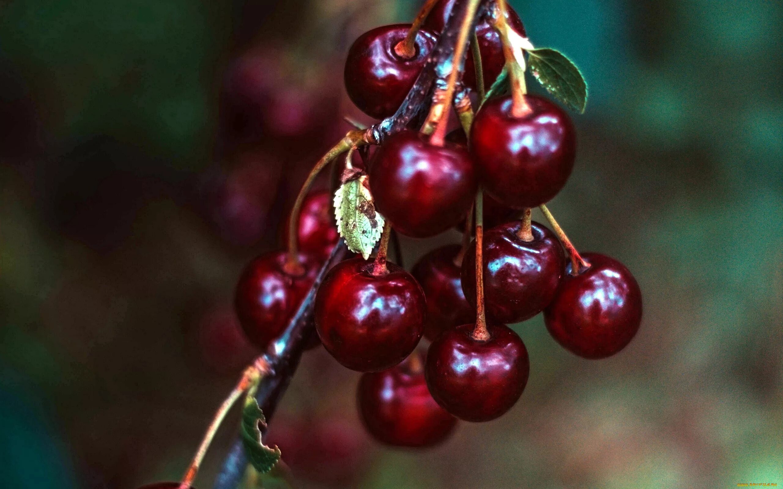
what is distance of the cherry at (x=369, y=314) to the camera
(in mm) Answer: around 170 mm
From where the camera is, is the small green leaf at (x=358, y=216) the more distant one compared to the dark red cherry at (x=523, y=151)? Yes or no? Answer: yes
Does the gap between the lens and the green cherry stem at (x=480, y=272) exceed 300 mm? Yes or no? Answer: no
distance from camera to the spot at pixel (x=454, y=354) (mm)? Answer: around 176 mm
